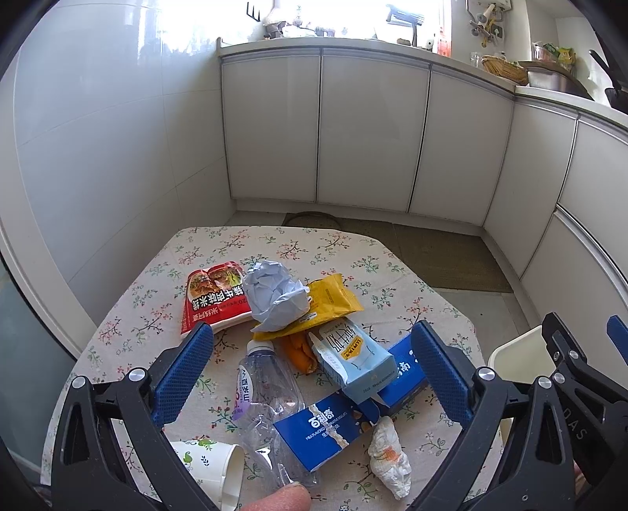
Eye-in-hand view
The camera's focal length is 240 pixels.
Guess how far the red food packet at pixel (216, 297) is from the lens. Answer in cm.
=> 28.6 cm
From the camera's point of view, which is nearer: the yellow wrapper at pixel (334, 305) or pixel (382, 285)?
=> the yellow wrapper at pixel (334, 305)
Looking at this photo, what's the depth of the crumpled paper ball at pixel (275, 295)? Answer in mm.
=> 267 mm
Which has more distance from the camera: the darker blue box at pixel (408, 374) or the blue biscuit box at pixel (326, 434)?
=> the darker blue box
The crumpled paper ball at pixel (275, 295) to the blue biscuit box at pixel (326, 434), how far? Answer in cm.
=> 15.9 cm
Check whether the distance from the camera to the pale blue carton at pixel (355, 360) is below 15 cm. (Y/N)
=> N
